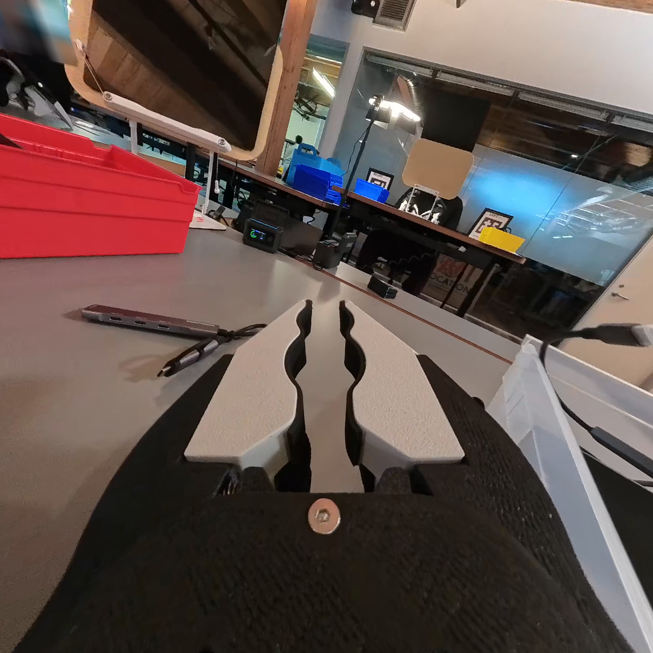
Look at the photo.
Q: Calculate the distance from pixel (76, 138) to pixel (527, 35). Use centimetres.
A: 424.5 cm.
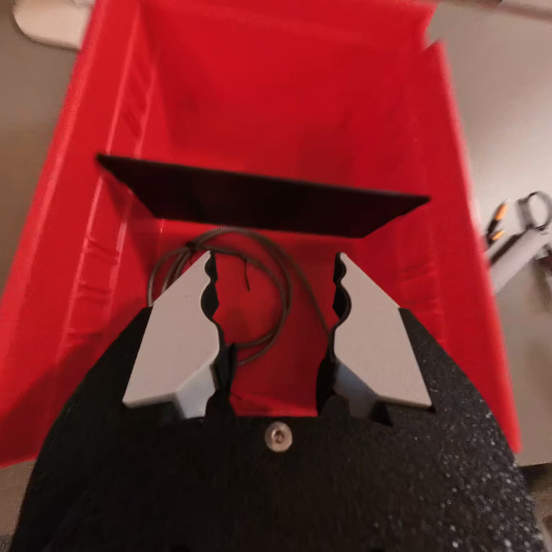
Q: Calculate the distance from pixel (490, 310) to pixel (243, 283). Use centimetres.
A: 16.2 cm.
